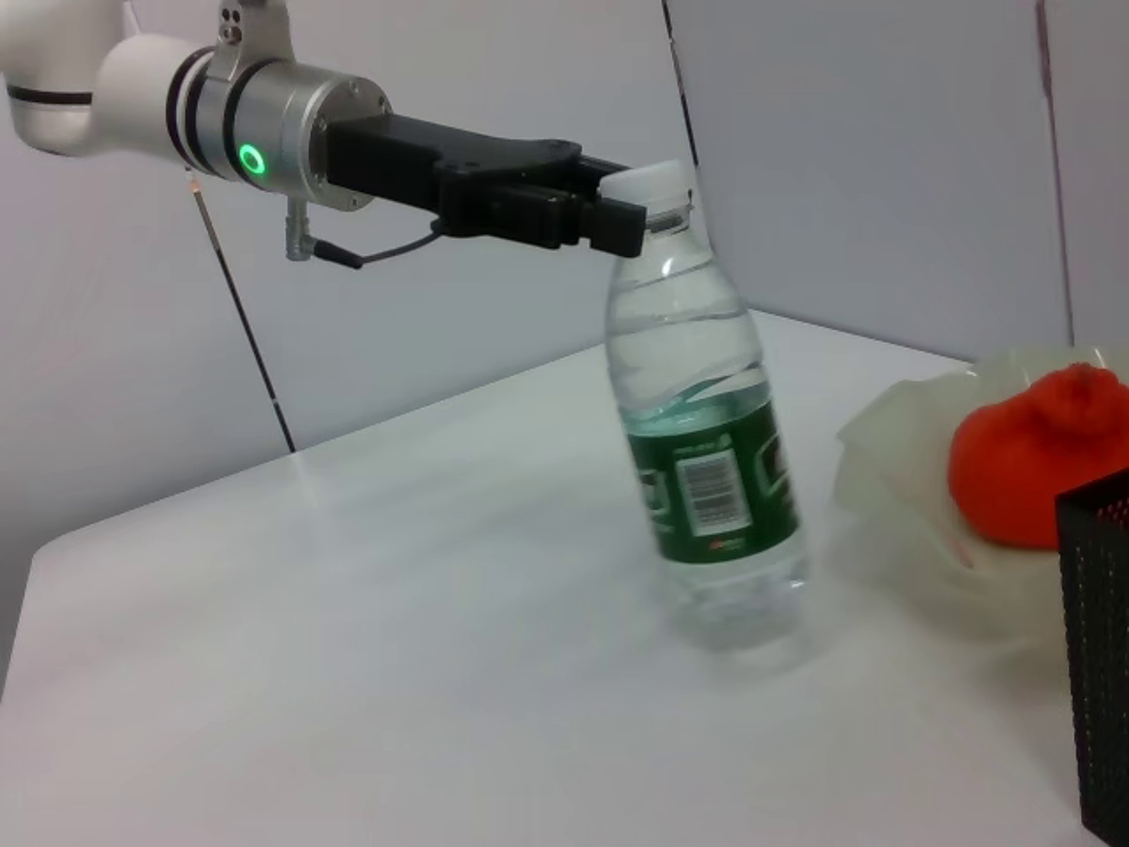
Prompt: For the bottle to reach the pen holder at (x=1096, y=510), which vertical direction in the image does it need to move?
Response: Down

Prompt: Quick check: is the bottle too wide for fingers that open to 10 centimeters? Write 1 for yes and 0 for no.
Response: 0

Prompt: The pen holder at (x=1096, y=510) is where the bottle needs to go. Does it have to move closer to the camera or farther from the camera?
Response: Closer

Prompt: Camera stays still; the pen holder at (x=1096, y=510) moves. Right or left to be horizontally centred?
Response: Left

Prompt: To place the bottle at the pen holder at (x=1096, y=510), which direction across the image would it travel, left or right?
Response: Right

